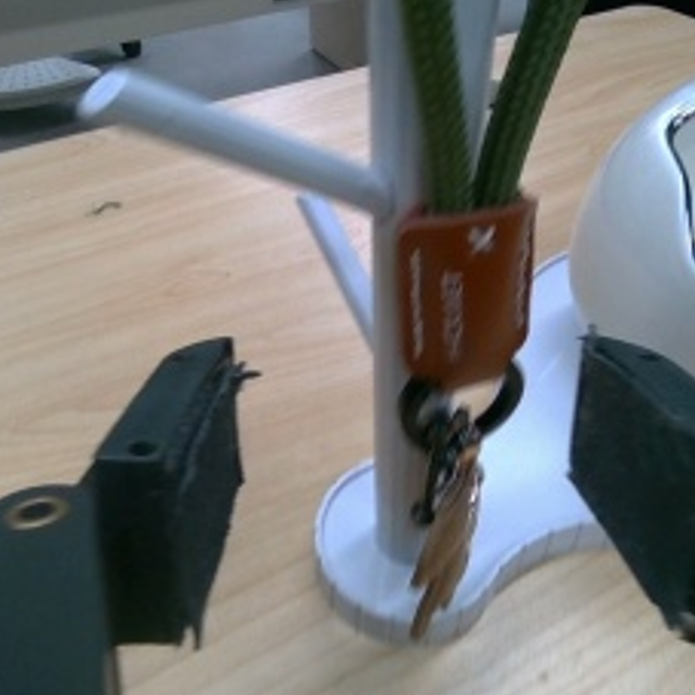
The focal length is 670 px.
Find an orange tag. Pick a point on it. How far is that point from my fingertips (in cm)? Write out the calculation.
Where the fingertips would meet: at (393, 393), depth ~ 11.4 cm
Orange tag: at (463, 249), depth ~ 11.3 cm
Ahead = object depth - fingertip depth = 11.3 - 11.4 = -0.1 cm
Right of the fingertips ~ 1.2 cm
Down from the fingertips ~ -2.4 cm
Total distance = sqrt(ahead**2 + right**2 + down**2) = sqrt((-0.1)**2 + 1.2**2 + (-2.4)**2) = 2.7 cm
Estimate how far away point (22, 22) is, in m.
1.39
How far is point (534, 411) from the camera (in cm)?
24.8
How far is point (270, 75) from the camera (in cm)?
214.8
